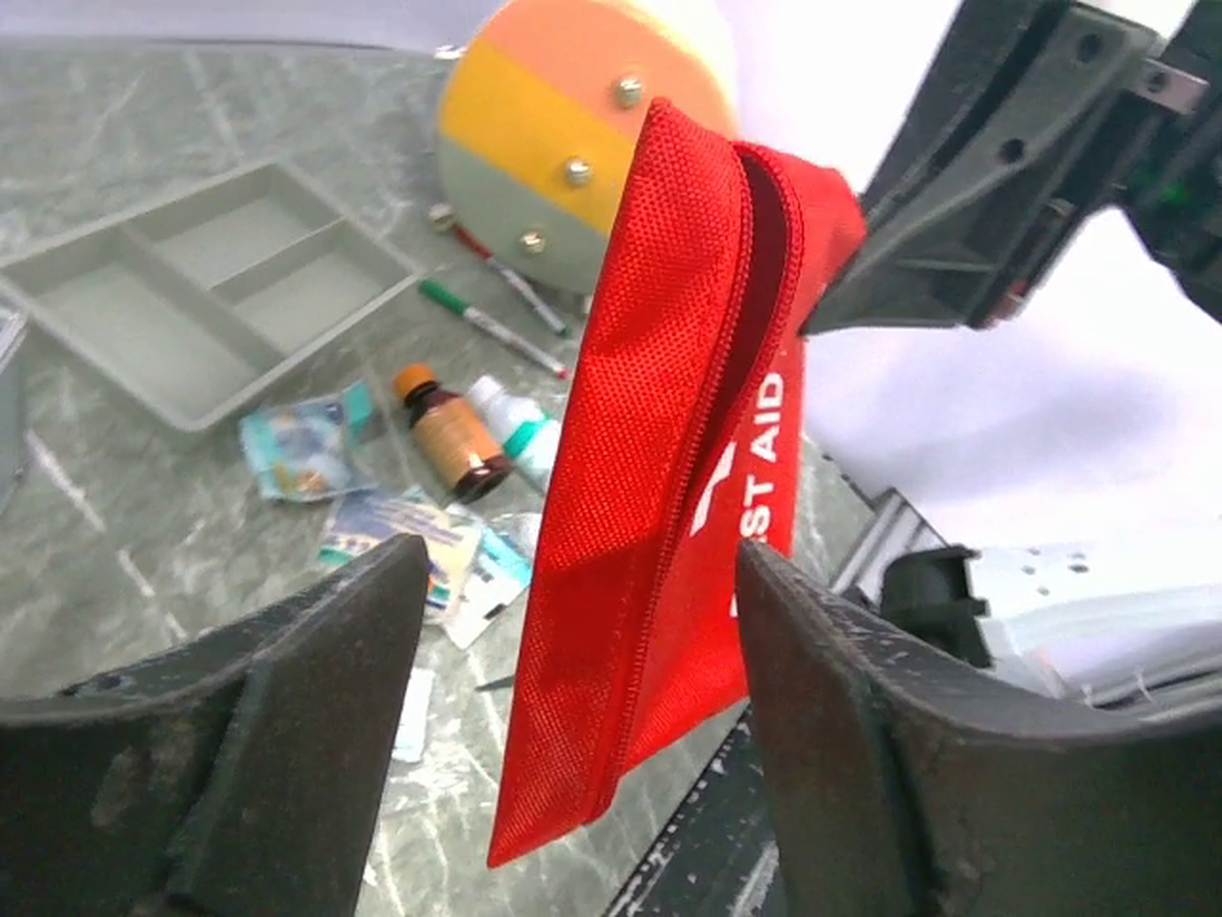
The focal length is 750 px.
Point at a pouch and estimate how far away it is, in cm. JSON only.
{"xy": [669, 440], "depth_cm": 16.0}
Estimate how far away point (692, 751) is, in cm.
50.7
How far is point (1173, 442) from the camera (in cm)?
67.0
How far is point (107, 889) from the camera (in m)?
0.062
